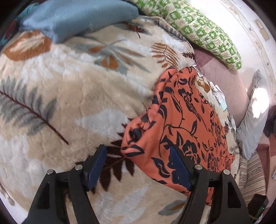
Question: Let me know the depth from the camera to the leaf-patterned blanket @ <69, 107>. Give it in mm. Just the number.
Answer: 107

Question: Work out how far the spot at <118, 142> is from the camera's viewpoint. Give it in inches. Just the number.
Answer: 5.2

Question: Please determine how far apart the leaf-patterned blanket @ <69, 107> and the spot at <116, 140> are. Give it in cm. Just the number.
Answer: 7.3

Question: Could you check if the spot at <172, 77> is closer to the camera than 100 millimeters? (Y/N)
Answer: N

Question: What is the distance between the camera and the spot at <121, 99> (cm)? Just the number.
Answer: 13.9

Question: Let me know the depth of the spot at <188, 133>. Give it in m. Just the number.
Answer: 0.164

